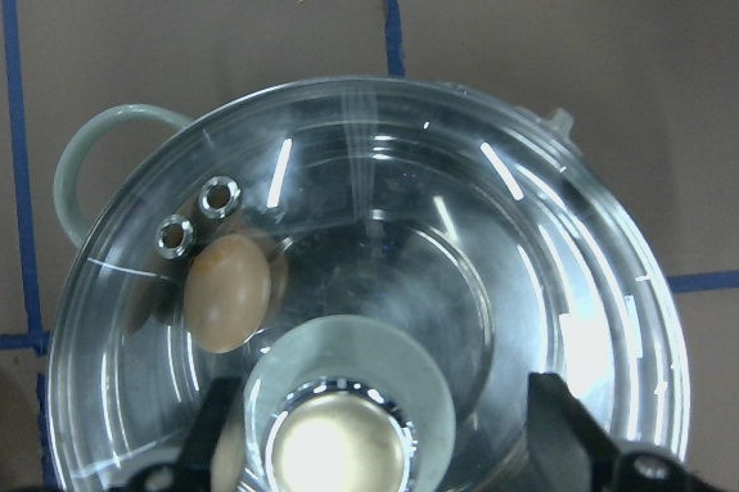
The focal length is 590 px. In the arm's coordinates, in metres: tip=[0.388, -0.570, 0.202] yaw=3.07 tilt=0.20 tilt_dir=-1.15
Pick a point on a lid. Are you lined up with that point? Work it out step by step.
Lid: at (534, 293)
Where the gripper would land: (384, 388)
Error right in the image ≈ 0.069 m
Error up in the image ≈ 0.014 m
Image right, in the arm's axes = (cos(yaw), sin(yaw)) = (cos(3.07), sin(3.07)) = (-0.997, 0.072)
Image up, in the arm's axes = (-sin(yaw), cos(yaw)) = (-0.072, -0.997)
Move = error right × image right + error up × image up = 0.069 × (-0.997, 0.072) + 0.014 × (-0.072, -0.997) = (-0.070, -0.009) m
Target = tip + move = (0.388, -0.570) + (-0.070, -0.009) = (0.318, -0.579) m
Length of the move = √((-0.070)² + (-0.009)²) = 0.071 m
Lined up (within 0.02 m)? 0.071 ≥ 0.02, so no
